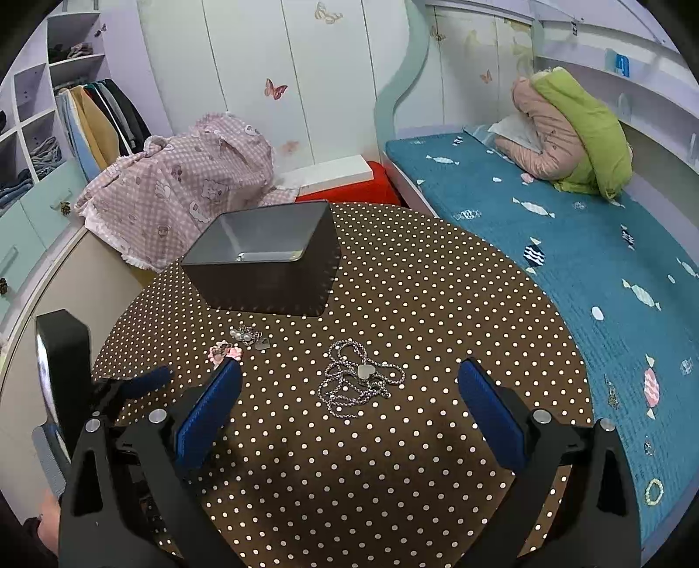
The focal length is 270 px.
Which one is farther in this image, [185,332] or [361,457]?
[185,332]

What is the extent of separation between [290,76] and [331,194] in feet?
2.312

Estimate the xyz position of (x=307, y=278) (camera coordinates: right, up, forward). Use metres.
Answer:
(-0.034, 0.005, 0.217)

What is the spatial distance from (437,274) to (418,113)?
1431 millimetres

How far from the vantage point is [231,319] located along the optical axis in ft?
0.869

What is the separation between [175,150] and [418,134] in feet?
4.177

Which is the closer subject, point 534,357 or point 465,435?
point 465,435

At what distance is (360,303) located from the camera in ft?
0.828

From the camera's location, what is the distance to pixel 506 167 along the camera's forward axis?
3.303 feet

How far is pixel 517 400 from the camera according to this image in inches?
2.91

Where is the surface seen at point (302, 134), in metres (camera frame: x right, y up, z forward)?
(-0.255, 0.826, 1.309)

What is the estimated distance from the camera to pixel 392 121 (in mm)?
1291

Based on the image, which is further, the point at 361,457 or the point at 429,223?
the point at 429,223

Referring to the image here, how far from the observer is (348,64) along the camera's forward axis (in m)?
1.055

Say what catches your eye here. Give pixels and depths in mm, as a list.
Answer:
- red box (351, 189): 1213 mm
- blue bed (546, 245): 643 mm

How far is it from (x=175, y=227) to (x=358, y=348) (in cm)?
82.2

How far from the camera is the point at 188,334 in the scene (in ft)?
0.849

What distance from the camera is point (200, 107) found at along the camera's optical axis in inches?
41.54
